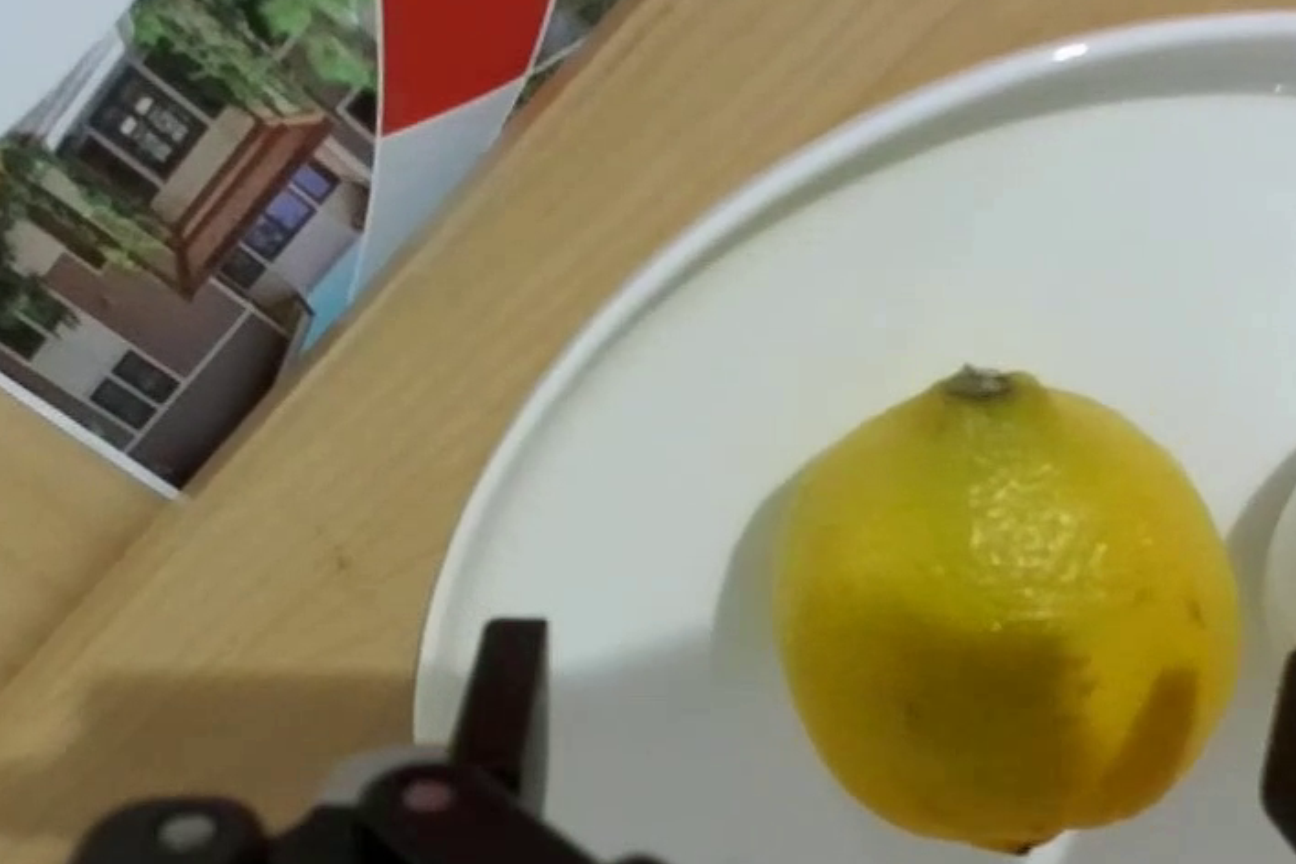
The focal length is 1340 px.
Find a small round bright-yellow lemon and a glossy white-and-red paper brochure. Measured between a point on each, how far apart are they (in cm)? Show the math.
Small round bright-yellow lemon: pixel (1011, 610), depth ≈ 18.5 cm
Glossy white-and-red paper brochure: pixel (134, 172), depth ≈ 23.8 cm
Gap in the image plane ≈ 16.1 cm
Depth gap = 23.8 − 18.5 = 5.3 cm
Straight-line distance = √(gap in the image plane² + depth gap²) = √(16.1² + 5.3²) = 16.9 cm
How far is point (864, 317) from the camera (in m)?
0.221
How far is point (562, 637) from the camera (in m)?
0.246
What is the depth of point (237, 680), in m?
0.257
